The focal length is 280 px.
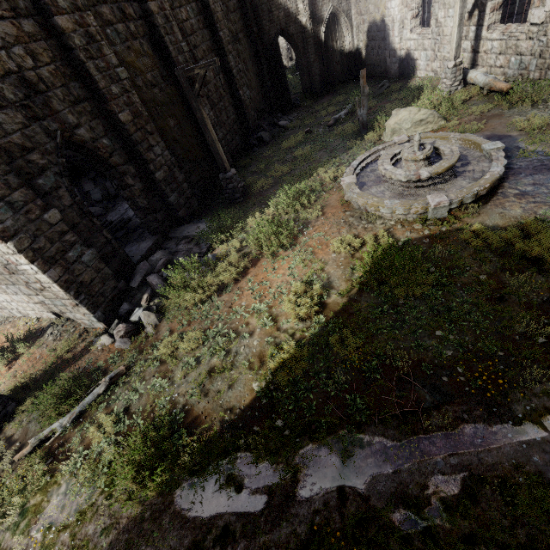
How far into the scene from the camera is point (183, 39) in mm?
12016

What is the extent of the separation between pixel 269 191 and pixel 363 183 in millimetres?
4251

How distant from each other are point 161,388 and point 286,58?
151ft

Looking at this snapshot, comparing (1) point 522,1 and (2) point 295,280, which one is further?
(1) point 522,1

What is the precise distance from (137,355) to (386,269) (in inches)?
257

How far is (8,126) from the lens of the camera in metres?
6.43

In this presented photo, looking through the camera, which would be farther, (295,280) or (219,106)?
(219,106)

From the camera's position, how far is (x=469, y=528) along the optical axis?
10.7 feet

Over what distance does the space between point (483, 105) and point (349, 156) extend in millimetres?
4930

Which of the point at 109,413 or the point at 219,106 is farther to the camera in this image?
the point at 219,106

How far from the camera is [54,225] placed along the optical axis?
22.6ft

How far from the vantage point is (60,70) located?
24.5 ft

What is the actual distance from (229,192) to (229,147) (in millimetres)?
5421

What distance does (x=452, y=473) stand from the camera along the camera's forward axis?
11.9 feet

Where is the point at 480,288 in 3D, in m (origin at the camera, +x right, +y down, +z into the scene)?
(3.91, 0.25, 5.22)

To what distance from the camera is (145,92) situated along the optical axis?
10055mm

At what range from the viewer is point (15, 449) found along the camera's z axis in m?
6.30

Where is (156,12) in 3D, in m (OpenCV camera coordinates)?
(-4.33, -9.62, 10.08)

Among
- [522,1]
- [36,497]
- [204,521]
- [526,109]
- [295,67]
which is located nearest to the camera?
[204,521]

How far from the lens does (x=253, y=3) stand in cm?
1727

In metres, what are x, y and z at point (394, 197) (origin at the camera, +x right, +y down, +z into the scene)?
(3.26, -2.13, 7.54)

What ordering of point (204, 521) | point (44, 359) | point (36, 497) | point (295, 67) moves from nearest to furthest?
point (204, 521) → point (36, 497) → point (44, 359) → point (295, 67)

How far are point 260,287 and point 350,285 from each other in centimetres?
232
